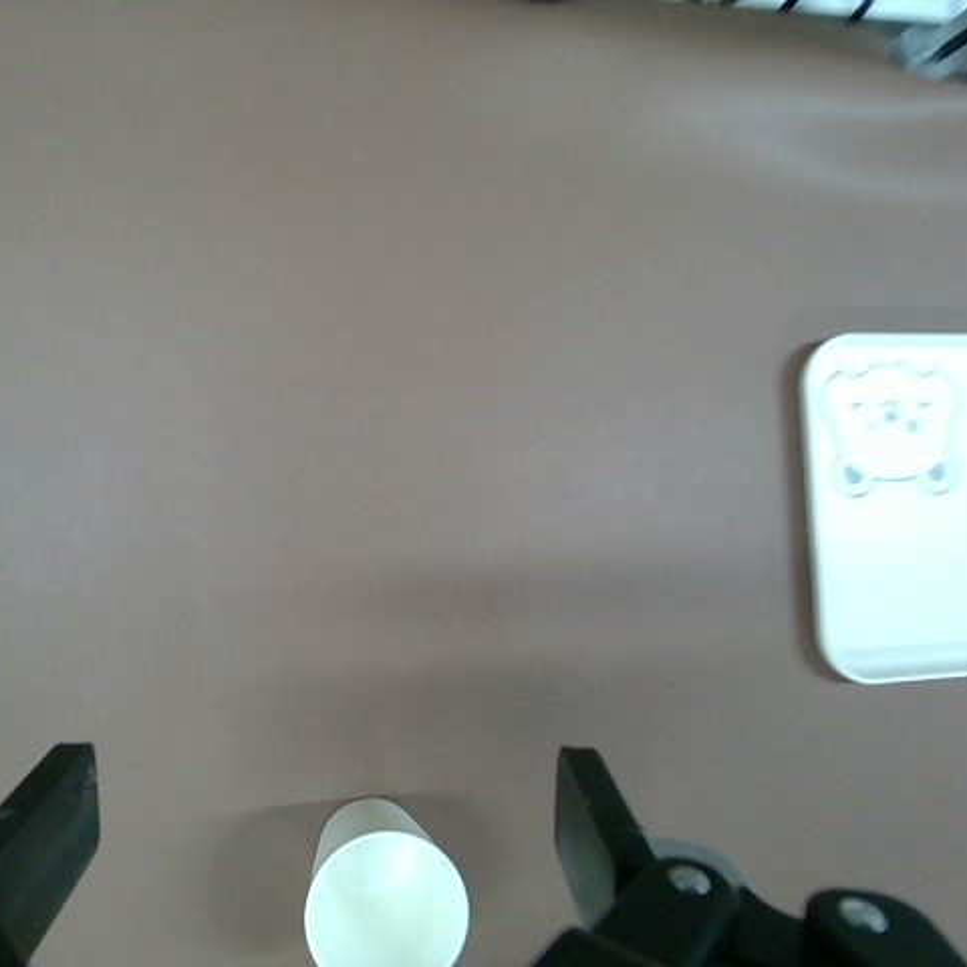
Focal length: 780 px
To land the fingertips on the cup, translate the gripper 15 millimetres right, 155 millimetres down and 193 millimetres forward.
